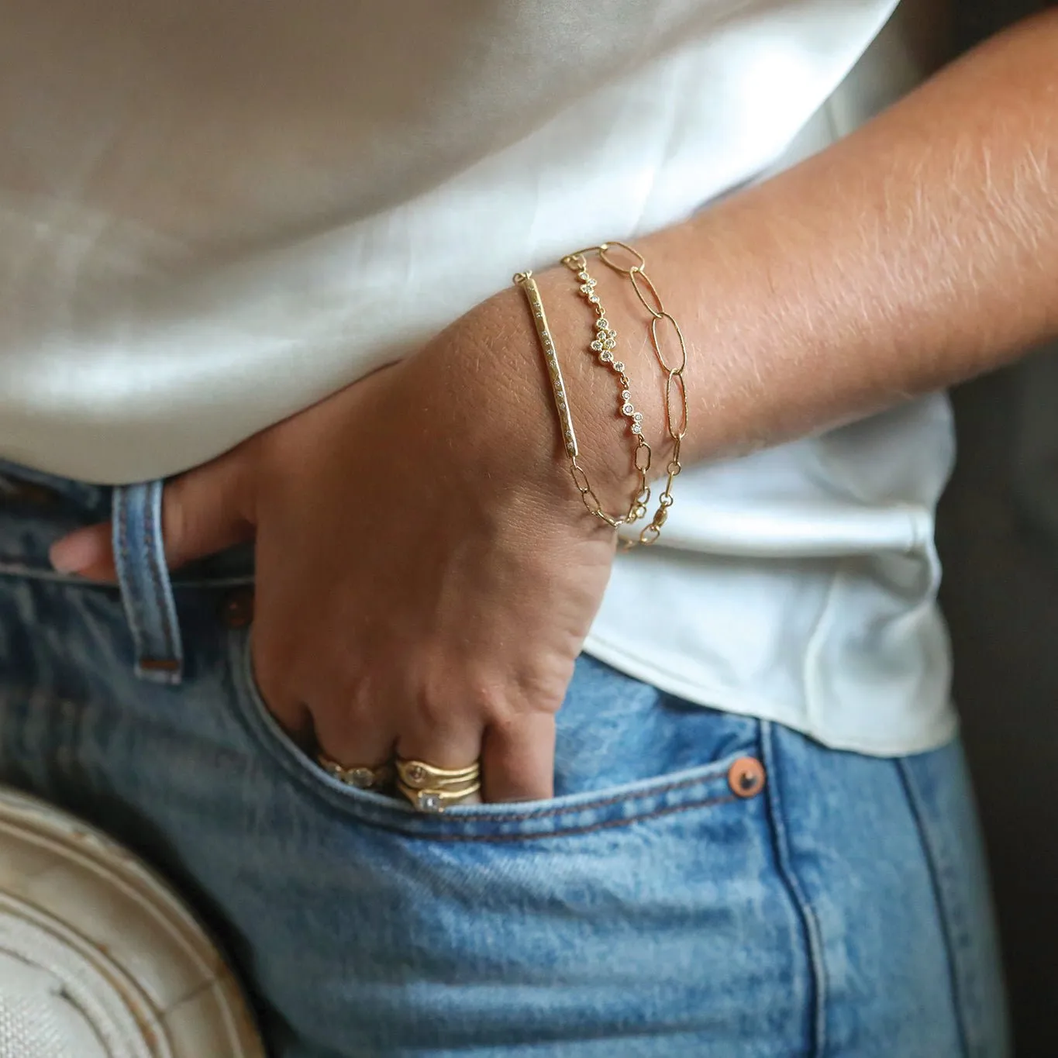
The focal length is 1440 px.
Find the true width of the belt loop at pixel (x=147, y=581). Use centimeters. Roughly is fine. approx. 1 cm
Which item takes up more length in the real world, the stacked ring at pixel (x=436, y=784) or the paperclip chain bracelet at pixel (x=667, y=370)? the paperclip chain bracelet
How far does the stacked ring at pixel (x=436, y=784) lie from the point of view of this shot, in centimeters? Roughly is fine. approx. 33 cm
